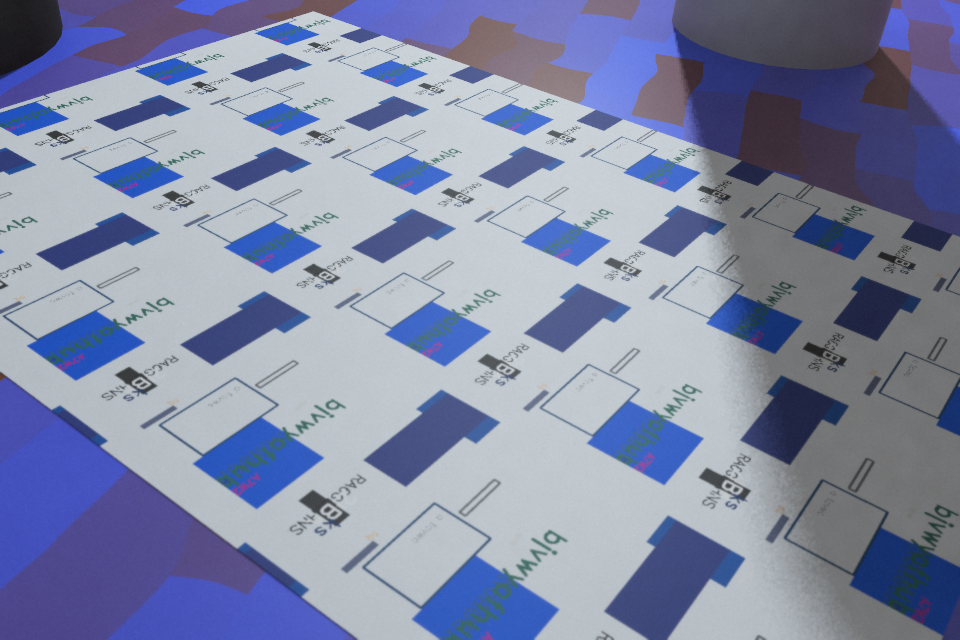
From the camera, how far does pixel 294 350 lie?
21.3cm

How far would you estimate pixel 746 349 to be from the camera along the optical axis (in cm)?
22.4

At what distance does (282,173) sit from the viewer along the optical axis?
0.916 feet

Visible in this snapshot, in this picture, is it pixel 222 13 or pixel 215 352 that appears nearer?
pixel 215 352

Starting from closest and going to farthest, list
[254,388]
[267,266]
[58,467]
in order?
[58,467] < [254,388] < [267,266]

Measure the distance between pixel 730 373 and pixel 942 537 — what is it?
2.20 inches

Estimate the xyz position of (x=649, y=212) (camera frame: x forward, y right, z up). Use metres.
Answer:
(0.275, 0.049, 0.031)

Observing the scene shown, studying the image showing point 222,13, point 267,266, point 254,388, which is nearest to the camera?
point 254,388

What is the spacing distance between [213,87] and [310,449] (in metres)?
0.183

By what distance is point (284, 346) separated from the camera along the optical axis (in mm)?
214

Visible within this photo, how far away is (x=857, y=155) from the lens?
31.6 cm

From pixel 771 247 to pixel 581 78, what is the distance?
0.123 meters

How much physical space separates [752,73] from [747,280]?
0.503 feet

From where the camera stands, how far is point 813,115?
340mm

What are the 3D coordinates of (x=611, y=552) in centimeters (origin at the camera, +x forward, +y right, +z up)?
(17.2, 2.4, -4.2)

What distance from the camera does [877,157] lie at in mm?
315

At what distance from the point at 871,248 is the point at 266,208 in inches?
6.69

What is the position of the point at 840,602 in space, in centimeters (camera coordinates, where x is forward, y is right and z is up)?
(16.6, 6.3, -5.0)

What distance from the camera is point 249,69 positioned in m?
0.340

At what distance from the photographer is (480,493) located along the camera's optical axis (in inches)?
7.14

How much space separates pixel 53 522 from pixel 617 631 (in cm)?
10.1

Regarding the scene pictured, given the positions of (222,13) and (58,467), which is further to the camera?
(222,13)
